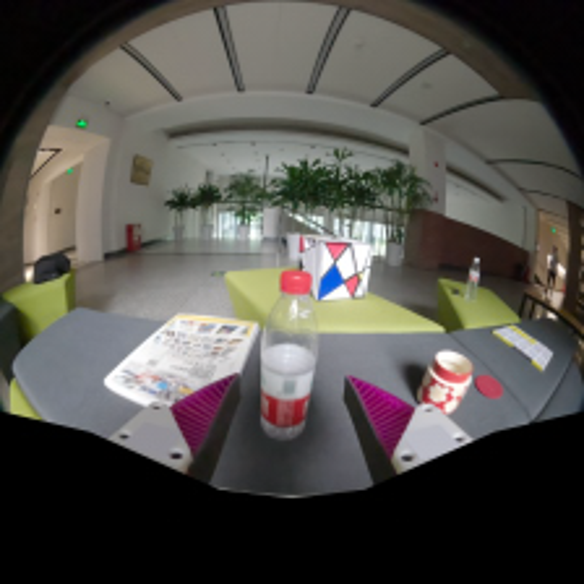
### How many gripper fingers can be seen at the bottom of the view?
Two fingers.

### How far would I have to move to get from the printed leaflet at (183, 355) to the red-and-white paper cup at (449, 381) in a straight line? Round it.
Approx. 0.49 m.

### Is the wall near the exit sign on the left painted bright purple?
No, it's white.

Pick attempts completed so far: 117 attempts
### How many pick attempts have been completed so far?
So far, 117 pick attempts have been completed.

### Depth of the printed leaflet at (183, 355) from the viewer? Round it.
Approx. 0.41 m.

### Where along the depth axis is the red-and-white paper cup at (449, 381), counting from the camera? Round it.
Approx. 0.28 m.

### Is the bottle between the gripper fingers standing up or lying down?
The bottle is standing upright.

